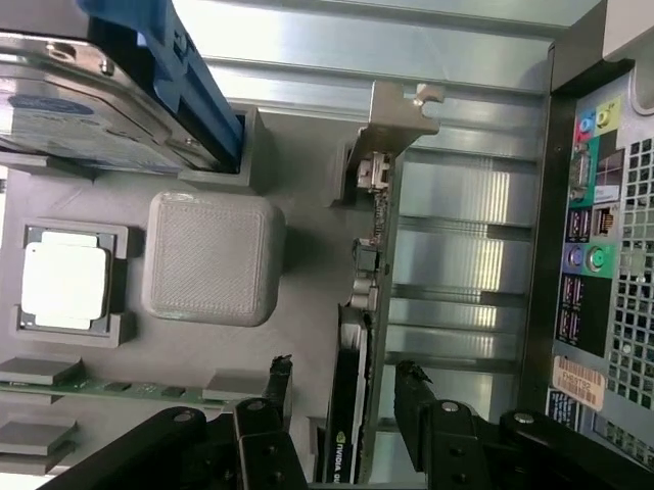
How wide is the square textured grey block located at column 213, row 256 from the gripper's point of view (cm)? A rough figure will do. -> 3 cm
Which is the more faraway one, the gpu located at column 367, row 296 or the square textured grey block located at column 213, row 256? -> the gpu
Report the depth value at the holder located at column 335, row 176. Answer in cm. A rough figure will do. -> 19 cm
